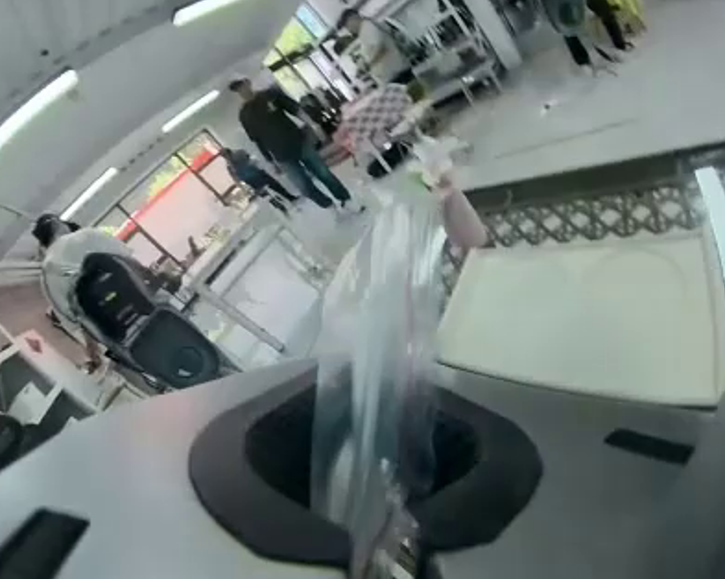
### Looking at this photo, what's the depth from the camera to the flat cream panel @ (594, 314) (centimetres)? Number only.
21.7

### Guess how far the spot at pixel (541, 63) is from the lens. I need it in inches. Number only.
82.3

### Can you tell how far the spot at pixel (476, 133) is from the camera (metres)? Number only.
2.132

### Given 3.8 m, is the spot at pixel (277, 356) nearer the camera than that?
yes

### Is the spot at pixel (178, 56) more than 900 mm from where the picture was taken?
yes

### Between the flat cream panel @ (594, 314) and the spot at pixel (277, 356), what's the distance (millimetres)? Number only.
2158

